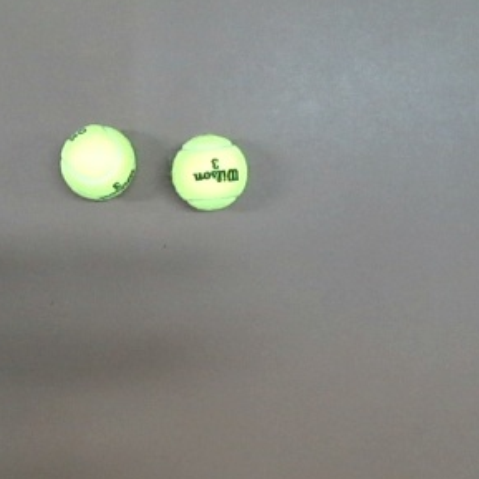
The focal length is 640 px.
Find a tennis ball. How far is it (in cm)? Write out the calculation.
Location: (211, 169)
Opposite edges: (209, 135), (209, 209)
Size in the image = 209 - 135 = 74 px
Physical size ≈ 6.6 cm
Distance = focal length · physical size / size in the image = 640 · 6.6 / 74 = 57.1 cm
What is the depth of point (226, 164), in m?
0.561
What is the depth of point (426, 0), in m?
0.586
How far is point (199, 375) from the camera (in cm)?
65.7
